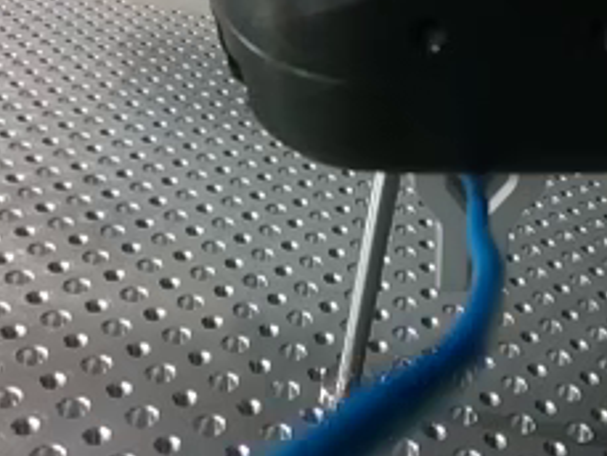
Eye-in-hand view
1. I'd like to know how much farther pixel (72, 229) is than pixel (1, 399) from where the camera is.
82 mm.
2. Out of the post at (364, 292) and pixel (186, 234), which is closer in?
The post at (364, 292).
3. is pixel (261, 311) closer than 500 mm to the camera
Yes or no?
Yes.
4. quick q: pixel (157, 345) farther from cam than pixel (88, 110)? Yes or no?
No.
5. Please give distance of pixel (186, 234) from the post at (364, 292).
122 mm.
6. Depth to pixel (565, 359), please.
300 mm.
